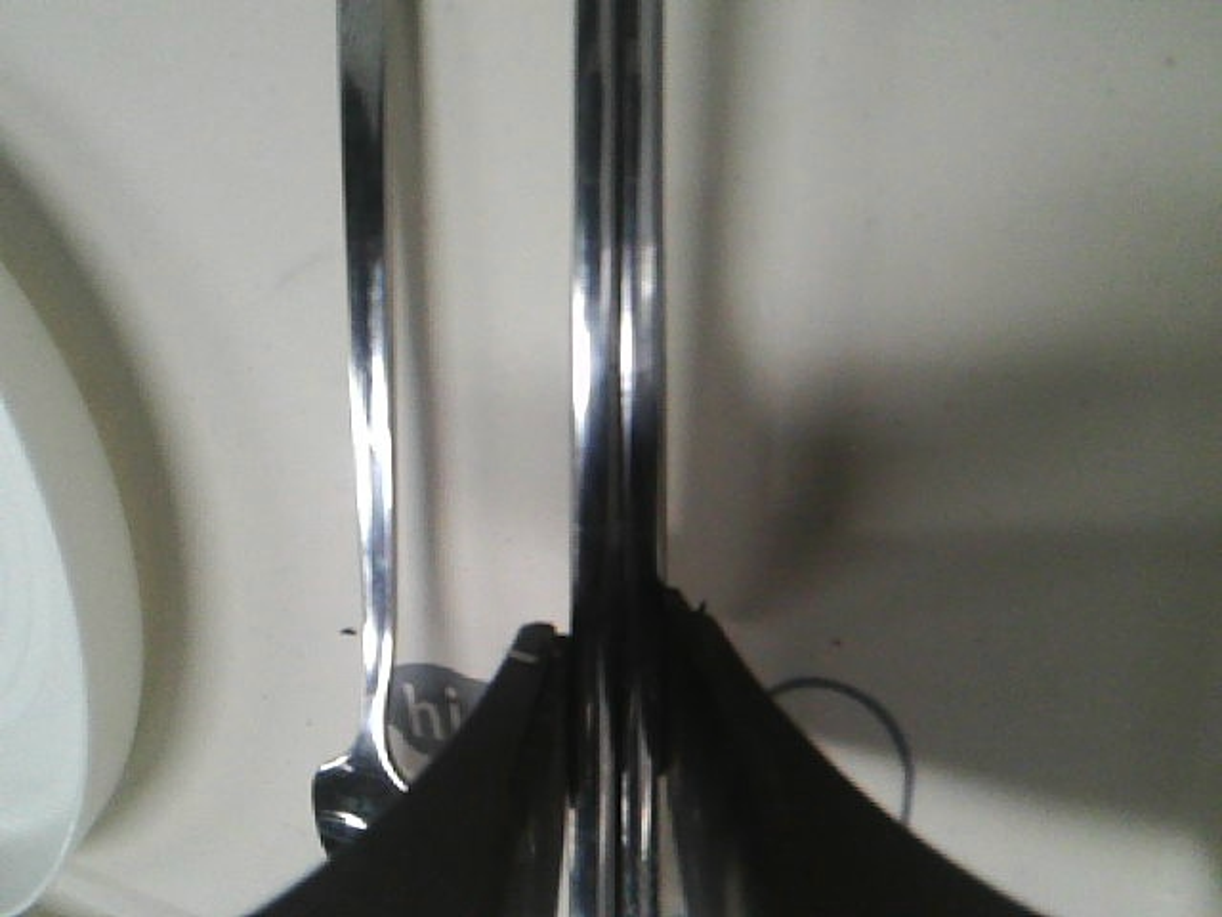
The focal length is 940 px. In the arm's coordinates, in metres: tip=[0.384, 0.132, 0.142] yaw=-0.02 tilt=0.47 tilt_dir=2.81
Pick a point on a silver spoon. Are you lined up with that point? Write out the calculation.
Silver spoon: pixel (358, 784)
Spot straight below the gripper: (629, 694)
Offset right in the picture ≈ -0.054 m
Offset up in the picture ≈ -0.031 m
Picture right, in the arm's axes = (cos(yaw), sin(yaw)) = (cos(-0.02), sin(-0.02)) = (1.000, -0.020)
Picture up, in the arm's axes = (-sin(yaw), cos(yaw)) = (0.020, 1.000)
Move = offset right · picture right + offset up · picture up = -0.054 · (1.000, -0.020) + (-0.031) · (0.020, 1.000) = (-0.055, -0.030) m
Goal = tip + move = (0.384, 0.132) + (-0.055, -0.030) = (0.329, 0.102) m
Distance to move = √((-0.055)² + (-0.030)²) = 0.063 m
Lined up (within 0.02 m)? 0.063 ≥ 0.02, so no
